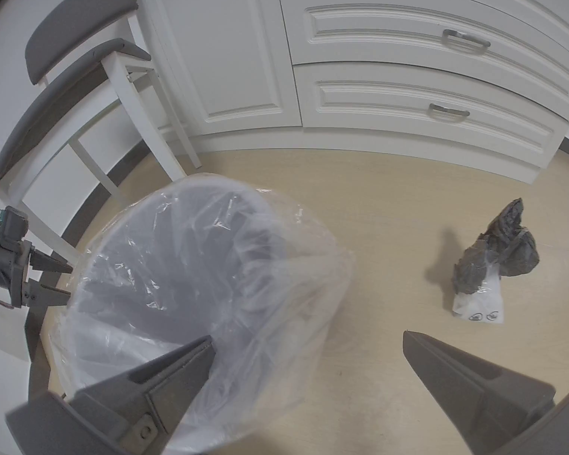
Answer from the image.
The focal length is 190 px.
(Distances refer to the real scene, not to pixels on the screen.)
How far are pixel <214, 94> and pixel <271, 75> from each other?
roughly 20.9cm
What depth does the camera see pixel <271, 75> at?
The camera is 45.0cm from pixel <271, 75>.
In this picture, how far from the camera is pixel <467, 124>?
Pixel <467, 124> sits about 33.6cm away.
